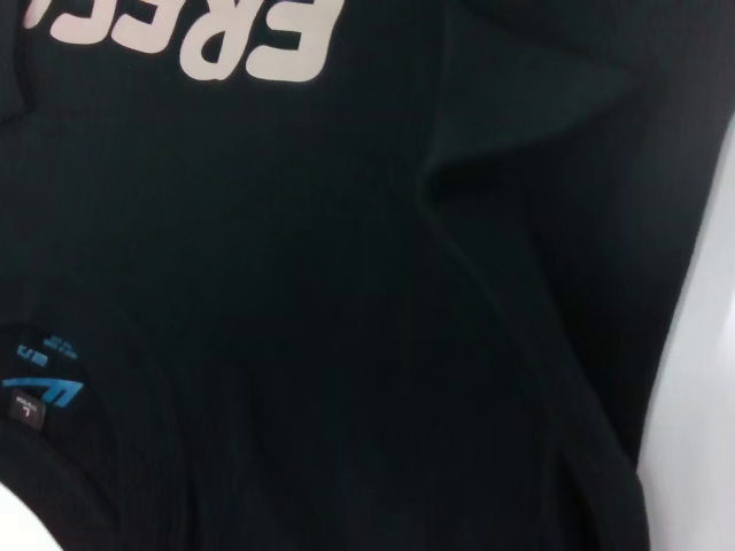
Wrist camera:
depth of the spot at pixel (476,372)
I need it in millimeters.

Depth: 226 mm.

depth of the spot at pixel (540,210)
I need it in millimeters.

Depth: 226 mm.

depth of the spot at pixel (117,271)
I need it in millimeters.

Depth: 289 mm.

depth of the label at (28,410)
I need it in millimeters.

Depth: 292 mm.

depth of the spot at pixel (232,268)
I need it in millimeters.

Depth: 267 mm.

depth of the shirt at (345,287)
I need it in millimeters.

Depth: 247 mm.

